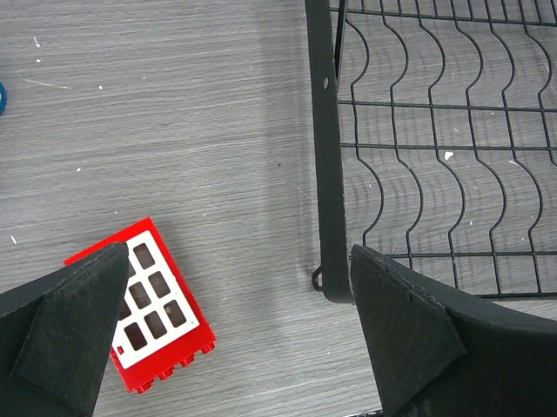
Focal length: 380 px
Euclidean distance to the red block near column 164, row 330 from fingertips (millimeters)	123
